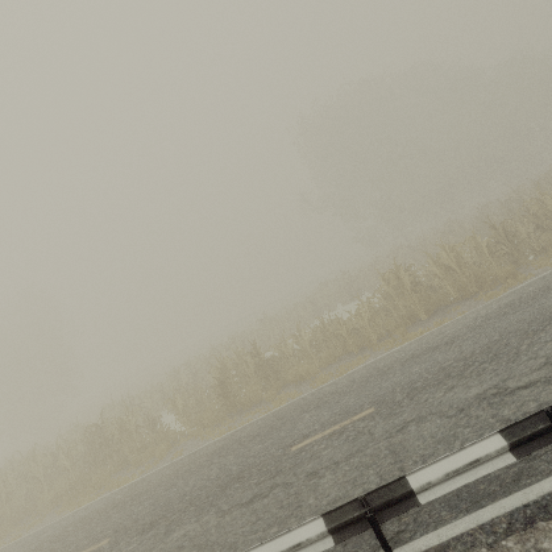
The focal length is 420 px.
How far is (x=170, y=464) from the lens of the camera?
12.0 metres

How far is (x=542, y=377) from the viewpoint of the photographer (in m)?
6.87

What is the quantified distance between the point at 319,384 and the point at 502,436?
327 inches

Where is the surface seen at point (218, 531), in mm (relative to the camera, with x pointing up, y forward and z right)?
(-3944, 6982, -963)

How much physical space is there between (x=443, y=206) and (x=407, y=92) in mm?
12752

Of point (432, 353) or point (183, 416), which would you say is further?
point (183, 416)

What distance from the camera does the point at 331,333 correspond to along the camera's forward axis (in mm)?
15797

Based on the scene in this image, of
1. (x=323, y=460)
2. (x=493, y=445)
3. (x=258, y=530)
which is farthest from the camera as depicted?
(x=323, y=460)

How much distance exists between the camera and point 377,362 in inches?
459

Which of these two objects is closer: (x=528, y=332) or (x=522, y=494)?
(x=522, y=494)

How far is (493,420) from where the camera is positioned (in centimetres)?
642

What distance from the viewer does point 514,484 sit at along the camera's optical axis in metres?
5.18

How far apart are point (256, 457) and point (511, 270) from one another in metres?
9.55

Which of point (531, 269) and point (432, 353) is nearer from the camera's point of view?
point (432, 353)

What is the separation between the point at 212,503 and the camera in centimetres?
798

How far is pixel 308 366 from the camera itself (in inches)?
569

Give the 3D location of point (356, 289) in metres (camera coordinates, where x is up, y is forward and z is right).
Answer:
(-0.68, 28.39, 4.99)

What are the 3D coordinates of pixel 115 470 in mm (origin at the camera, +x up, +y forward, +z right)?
(-6713, 14843, -5669)

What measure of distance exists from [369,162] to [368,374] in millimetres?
34224

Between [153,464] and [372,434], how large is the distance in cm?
861

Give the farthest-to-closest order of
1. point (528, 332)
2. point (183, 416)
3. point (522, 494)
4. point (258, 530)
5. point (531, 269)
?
1. point (183, 416)
2. point (531, 269)
3. point (528, 332)
4. point (258, 530)
5. point (522, 494)
